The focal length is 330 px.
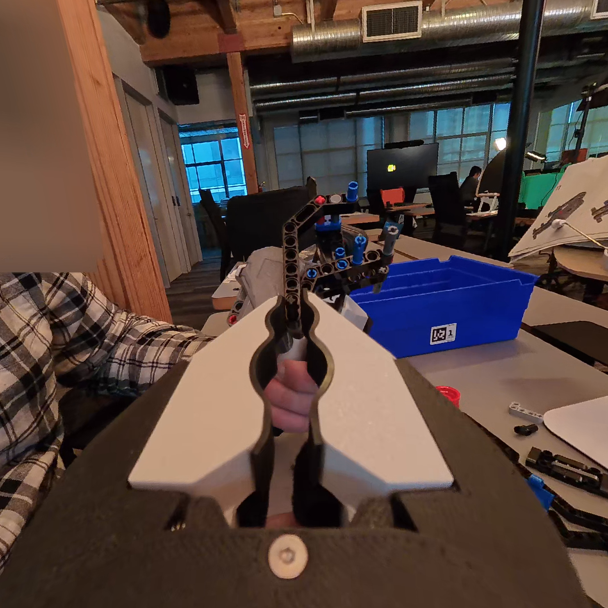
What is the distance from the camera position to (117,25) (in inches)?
153.21

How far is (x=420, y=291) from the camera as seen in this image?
2.233 feet

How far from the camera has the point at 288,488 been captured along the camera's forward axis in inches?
11.31

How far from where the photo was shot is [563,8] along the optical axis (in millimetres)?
4166

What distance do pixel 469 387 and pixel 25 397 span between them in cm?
46.2

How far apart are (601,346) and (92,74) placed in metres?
0.964

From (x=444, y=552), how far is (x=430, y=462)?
19mm

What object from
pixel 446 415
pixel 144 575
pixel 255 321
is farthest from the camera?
pixel 255 321

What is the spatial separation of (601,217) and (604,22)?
607.0cm

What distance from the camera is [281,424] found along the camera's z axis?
255mm

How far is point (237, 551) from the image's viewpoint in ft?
0.153

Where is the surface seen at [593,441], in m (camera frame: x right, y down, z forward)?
(0.270, 0.131, 0.310)

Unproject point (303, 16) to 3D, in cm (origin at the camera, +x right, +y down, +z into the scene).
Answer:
(-1.9, -353.7, 440.4)

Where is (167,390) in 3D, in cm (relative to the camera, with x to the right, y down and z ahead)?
(-3.5, 2.2, 8.1)

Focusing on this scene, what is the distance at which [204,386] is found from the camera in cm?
8.3

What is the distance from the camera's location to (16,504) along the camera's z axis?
0.224m

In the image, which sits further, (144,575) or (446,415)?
(446,415)

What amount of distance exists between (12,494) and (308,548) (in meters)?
0.301

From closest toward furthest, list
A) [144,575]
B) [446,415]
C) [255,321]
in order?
[144,575] → [446,415] → [255,321]

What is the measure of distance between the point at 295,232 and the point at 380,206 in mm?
4719

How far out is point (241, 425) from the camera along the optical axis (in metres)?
0.072
